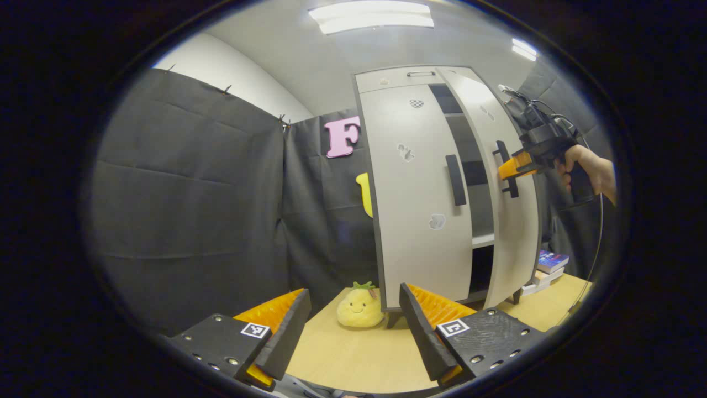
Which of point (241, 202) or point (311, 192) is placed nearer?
point (241, 202)

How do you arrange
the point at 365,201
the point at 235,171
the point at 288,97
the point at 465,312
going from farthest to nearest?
the point at 288,97 > the point at 365,201 > the point at 235,171 > the point at 465,312

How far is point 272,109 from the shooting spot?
4.525 feet

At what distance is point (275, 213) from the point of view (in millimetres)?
1036

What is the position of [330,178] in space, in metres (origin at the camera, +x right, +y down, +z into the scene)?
(-0.137, -0.175, 1.102)

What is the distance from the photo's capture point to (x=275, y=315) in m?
0.09

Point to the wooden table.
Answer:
[359,359]

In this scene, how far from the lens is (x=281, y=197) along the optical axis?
1135 millimetres

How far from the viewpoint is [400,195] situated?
48.1 cm

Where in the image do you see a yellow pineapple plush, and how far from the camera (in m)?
(360,305), 0.578 m

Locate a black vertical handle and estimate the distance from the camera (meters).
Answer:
[455, 179], 0.396 meters

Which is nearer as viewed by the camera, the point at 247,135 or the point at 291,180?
the point at 247,135

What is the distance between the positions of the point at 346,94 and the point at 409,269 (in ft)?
7.86

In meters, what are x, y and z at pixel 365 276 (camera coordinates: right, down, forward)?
(0.086, 0.529, 1.022)

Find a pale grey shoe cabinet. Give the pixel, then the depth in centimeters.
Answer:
(411, 83), 48.5 centimeters

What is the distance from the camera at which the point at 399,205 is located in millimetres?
481

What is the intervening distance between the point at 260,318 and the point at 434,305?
4.68 inches

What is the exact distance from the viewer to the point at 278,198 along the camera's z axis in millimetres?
1082

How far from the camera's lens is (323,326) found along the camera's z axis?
542 millimetres

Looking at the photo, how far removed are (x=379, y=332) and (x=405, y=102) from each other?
938 mm
